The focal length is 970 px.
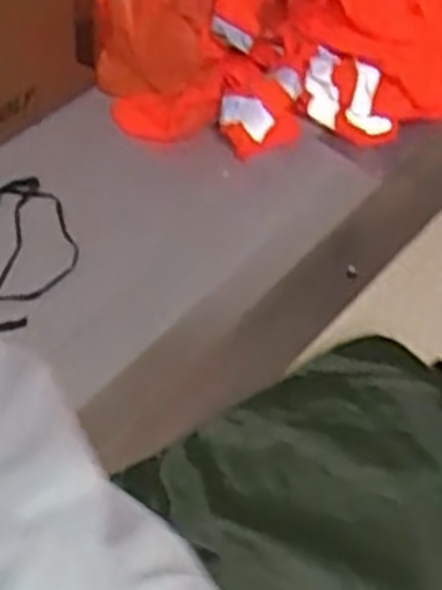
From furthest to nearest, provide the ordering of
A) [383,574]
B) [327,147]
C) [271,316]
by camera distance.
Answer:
[327,147]
[271,316]
[383,574]

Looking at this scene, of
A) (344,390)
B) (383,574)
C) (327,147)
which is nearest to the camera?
(383,574)

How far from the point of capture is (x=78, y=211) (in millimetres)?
1956

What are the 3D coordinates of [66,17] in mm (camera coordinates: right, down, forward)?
(-260, -467, 1661)

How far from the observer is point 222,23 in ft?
5.64

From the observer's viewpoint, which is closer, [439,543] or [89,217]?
[439,543]

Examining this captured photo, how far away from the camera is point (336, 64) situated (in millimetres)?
1813

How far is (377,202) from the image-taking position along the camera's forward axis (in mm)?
731

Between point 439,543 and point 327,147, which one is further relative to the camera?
point 327,147

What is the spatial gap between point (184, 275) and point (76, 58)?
46.1 cm

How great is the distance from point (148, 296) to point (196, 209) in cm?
21.3

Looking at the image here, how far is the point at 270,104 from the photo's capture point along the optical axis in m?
1.81

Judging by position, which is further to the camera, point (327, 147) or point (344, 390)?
point (327, 147)

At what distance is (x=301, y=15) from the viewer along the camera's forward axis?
71.04 inches

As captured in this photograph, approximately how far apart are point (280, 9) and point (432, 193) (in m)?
1.11

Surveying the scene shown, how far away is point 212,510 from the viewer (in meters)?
0.51

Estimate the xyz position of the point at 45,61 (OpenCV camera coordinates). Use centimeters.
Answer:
(-31.0, -41.1, 173.7)

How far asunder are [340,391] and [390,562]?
102mm

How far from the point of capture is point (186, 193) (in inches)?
73.85

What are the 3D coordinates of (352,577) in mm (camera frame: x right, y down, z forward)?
(67, 145, 488)

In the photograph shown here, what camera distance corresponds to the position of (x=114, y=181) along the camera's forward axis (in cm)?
191.9

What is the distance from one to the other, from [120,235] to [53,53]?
0.39m

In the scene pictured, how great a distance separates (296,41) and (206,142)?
245 mm
